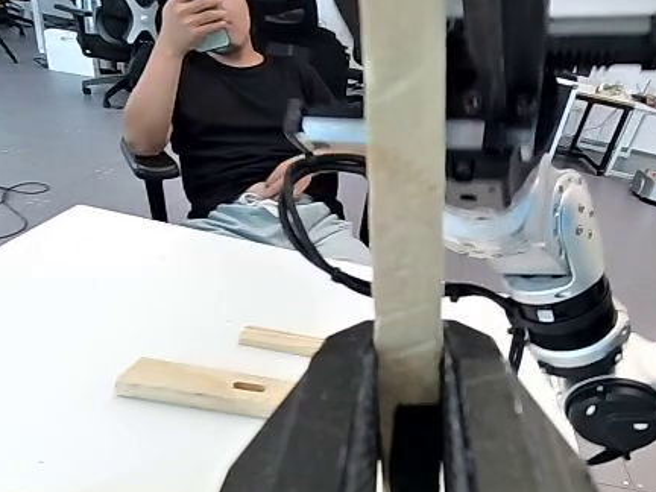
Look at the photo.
Prompt: the depth at the spot at pixel <254, 175>?
Response: around 116.5 cm

Prompt: What distance separates the spot at pixel <407, 321> from the camera?
Response: around 7.5 cm

Prompt: distance from camera to the spot at pixel <465, 41>?
Response: around 13.3 cm

Prompt: What's the depth to the spot at pixel <422, 284>?
Response: around 7.4 cm

Prompt: More than 200 cm between the camera and the spot at pixel <152, 125>? True or false?
Response: false

Prompt: I want the depth gap: how far behind the spot at pixel <515, 269> is the spot at pixel <131, 307>?
Response: around 27.5 cm

